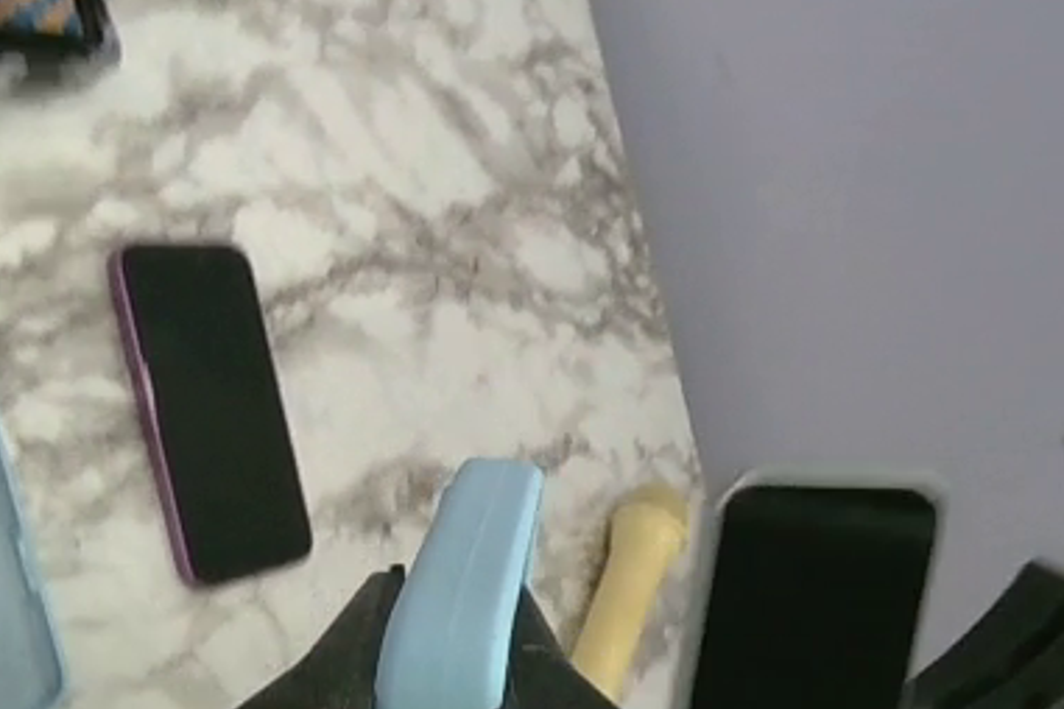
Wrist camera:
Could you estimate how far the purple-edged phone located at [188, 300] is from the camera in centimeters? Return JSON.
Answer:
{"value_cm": 45.8}
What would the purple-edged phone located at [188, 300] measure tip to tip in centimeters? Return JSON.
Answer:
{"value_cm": 14.0}
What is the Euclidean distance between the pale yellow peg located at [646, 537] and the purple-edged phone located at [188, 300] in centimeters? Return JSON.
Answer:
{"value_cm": 33.3}
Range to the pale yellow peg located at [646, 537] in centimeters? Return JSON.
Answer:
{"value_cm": 67.9}
